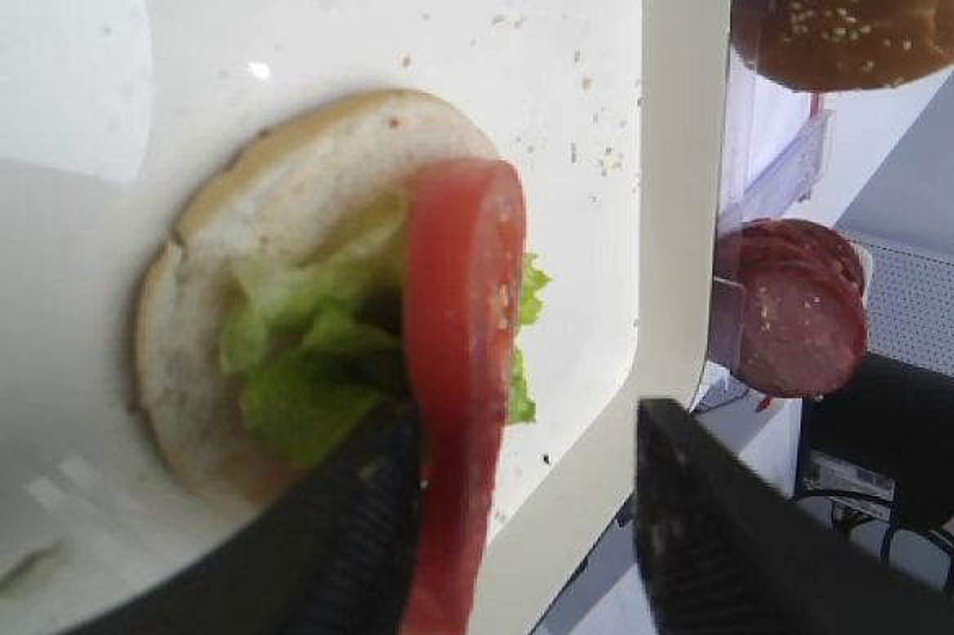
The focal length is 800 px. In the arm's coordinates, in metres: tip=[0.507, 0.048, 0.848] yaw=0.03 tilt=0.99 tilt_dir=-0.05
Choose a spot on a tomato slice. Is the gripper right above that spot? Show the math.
Tomato slice: pixel (464, 341)
Going straight down, the gripper lands at: (488, 437)
Gap right in the picture: about -0.003 m
Gap up in the picture: about 0.019 m
Picture right, in the arm's axes = (cos(yaw), sin(yaw)) = (cos(0.03), sin(0.03)) = (1.000, 0.030)
Picture up, in the arm's axes = (-sin(yaw), cos(yaw)) = (-0.030, 1.000)
Move = gap right * picture right + gap up * picture up = -0.003 * (1.000, 0.030) + 0.019 * (-0.030, 1.000) = (-0.004, 0.019) m
Target = tip + move = (0.507, 0.048) + (-0.004, 0.019) = (0.503, 0.067) m
Distance to move = sqrt((-0.004)^2 + 0.019^2) = 0.019 m
Lined up (within 0.02 m)? 0.019 < 0.02, so yes
